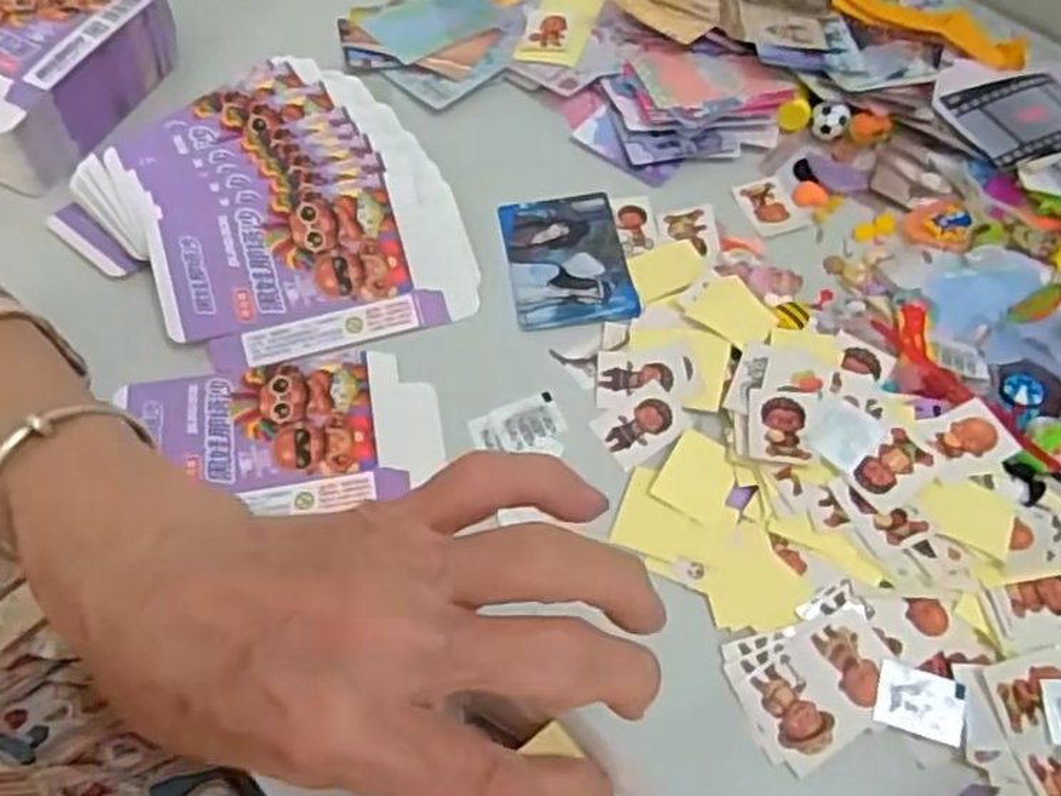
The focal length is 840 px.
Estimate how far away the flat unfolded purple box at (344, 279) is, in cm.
42.4
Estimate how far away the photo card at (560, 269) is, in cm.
45.0
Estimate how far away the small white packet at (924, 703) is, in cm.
32.8
